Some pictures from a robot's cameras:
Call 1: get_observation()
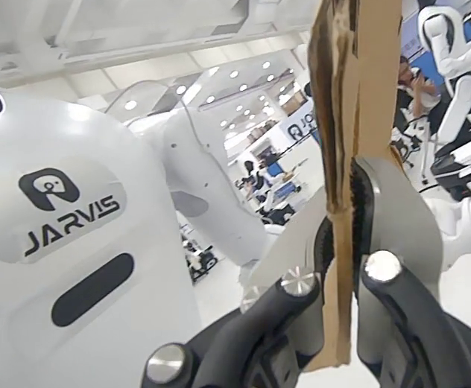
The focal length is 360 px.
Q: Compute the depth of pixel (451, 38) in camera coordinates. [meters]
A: 1.93 m
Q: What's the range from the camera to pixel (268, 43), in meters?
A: 6.43 m
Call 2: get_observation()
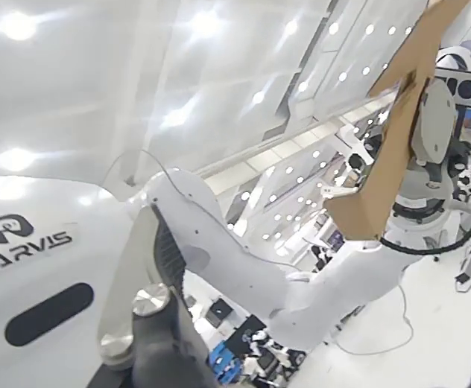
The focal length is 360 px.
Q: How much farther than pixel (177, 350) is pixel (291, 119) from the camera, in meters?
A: 6.62 m
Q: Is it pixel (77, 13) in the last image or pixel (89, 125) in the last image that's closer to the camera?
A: pixel (77, 13) in the last image
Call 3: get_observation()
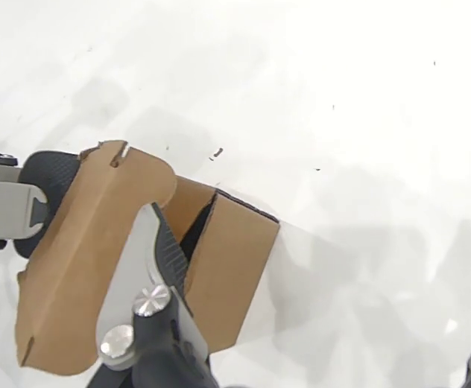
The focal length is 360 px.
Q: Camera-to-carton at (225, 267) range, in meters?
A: 0.20 m
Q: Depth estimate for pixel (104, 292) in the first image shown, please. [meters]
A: 0.30 m
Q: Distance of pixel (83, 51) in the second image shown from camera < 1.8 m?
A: no
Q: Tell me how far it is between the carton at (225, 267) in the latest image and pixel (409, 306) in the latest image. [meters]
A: 0.10 m
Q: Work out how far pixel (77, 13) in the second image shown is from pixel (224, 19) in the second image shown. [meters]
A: 1.72 m
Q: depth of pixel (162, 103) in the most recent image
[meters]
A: 0.31 m
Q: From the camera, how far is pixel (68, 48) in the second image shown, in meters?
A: 4.25 m
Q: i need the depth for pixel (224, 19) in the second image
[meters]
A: 4.85 m
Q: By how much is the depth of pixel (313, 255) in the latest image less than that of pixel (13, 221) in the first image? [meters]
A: 0.04 m
